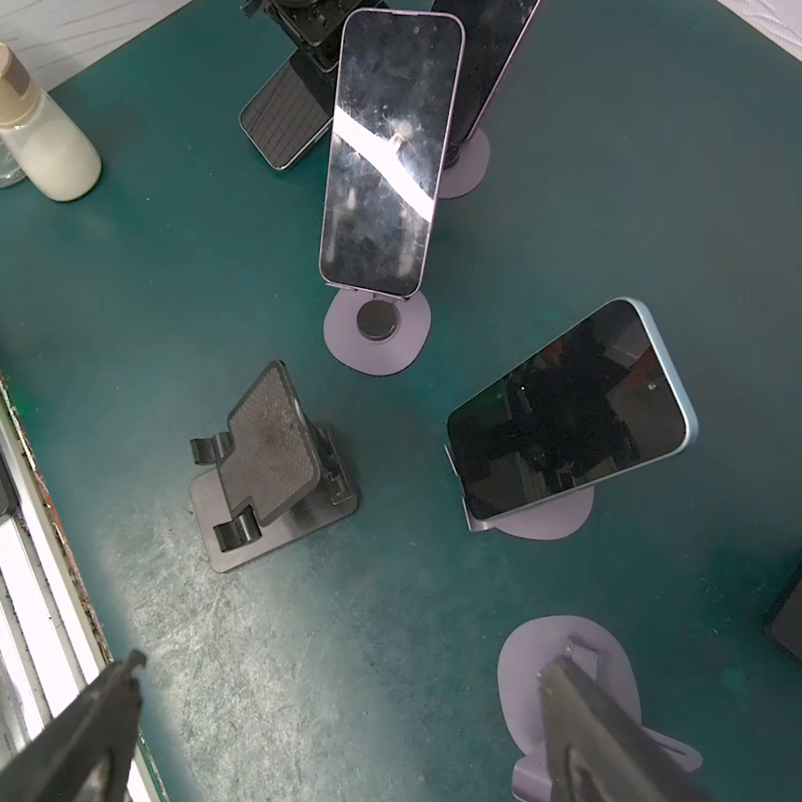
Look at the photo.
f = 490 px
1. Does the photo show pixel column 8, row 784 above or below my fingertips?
below
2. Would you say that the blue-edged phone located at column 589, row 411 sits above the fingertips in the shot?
yes
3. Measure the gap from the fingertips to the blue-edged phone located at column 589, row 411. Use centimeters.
~19.6 cm
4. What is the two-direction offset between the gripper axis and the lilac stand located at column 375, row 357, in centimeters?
right 3.2 cm, down 5.6 cm
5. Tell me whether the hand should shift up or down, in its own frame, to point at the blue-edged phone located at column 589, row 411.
down
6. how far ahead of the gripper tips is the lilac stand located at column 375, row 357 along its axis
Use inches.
~12.0 in
